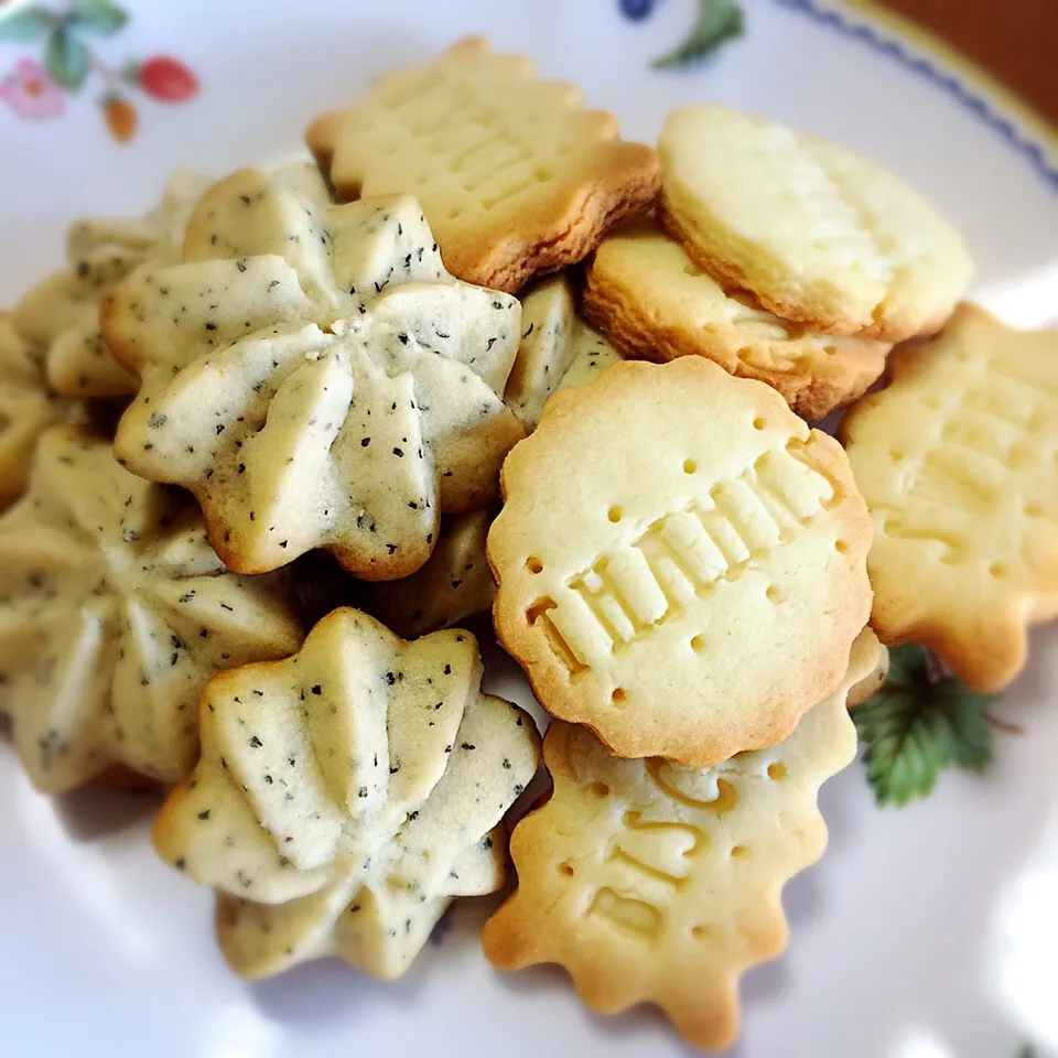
The image puts the scalloped round cookie near [679, 562] at a depth of 193 millimetres.
In this image, the depth of the biscuit near [671, 868] is roughly 196 millimetres.
The camera is separated from the piped flower cookie near [314, 377] by 190 millimetres.
The spot at [411, 654] has a depth from the camera of 199 millimetres.
